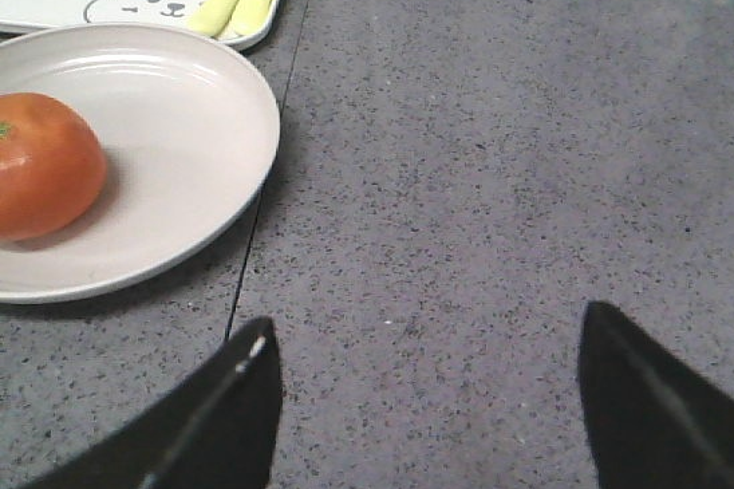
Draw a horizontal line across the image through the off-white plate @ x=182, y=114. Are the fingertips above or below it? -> below
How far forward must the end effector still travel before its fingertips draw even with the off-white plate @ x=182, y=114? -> approx. 11.2 inches
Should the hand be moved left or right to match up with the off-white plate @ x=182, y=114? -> left
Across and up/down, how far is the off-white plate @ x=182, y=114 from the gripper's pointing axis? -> left: 5.9 inches / down: 1.2 inches
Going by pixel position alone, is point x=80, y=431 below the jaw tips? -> yes
